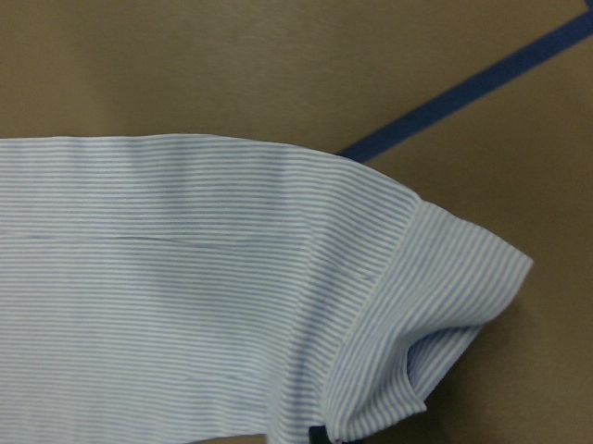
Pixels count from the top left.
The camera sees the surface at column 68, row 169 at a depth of 0.219 meters.
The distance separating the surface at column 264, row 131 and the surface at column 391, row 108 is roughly 0.060 meters.
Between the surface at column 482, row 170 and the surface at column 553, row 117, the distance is 0.037 meters.
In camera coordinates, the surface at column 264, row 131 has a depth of 0.203 meters.
